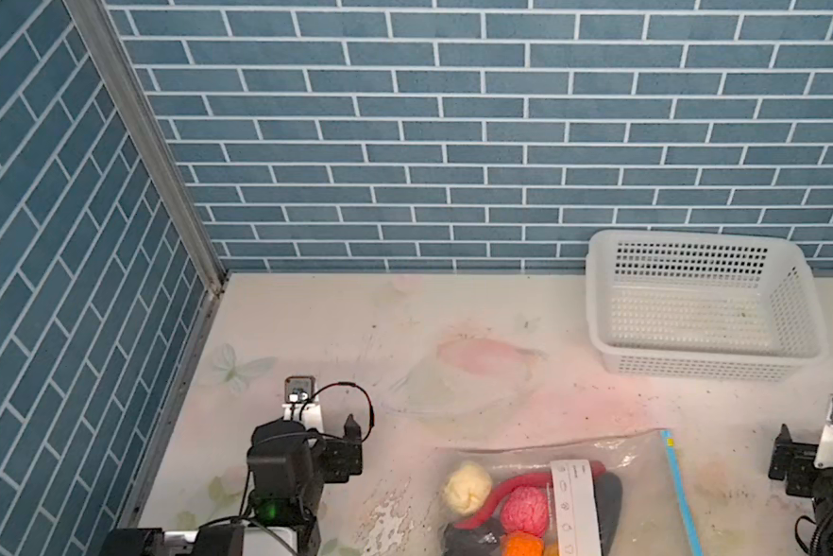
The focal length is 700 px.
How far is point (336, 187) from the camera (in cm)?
112.6
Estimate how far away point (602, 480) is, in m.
0.96
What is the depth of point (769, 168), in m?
1.10
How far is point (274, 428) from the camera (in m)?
0.75
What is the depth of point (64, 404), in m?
0.86
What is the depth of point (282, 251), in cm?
123.8
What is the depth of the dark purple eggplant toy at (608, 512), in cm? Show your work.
Endpoints: (608, 470), (608, 553)
Physical size ≈ 11.5 cm
Size in the image = 553 − 470 = 83 px
Depth = focal length × physical size / size in the image = 700 × 11.5 / 83 = 97.0 cm
